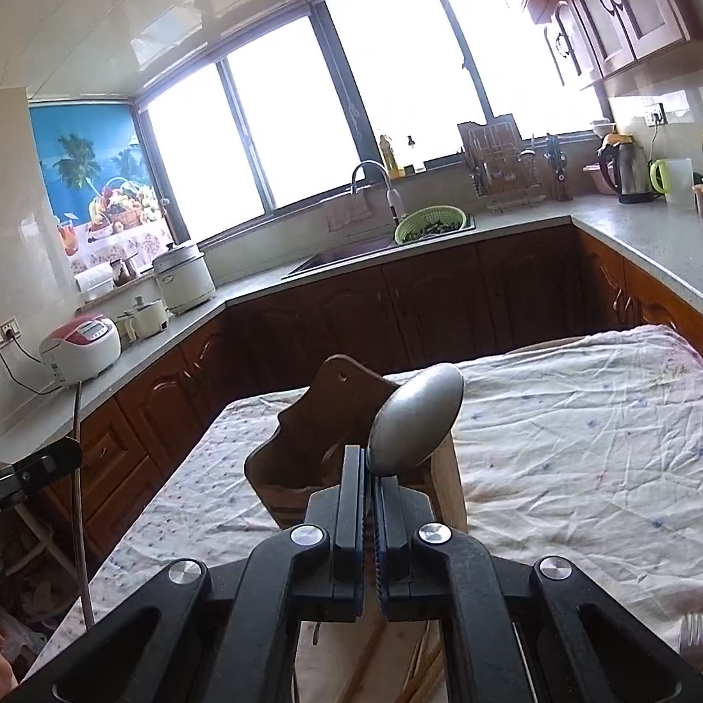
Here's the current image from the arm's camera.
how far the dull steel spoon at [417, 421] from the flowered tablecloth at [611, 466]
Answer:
32.6 cm
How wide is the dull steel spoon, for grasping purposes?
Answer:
1.9 cm
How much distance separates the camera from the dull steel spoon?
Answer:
10.3 cm
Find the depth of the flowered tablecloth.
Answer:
31.8 cm
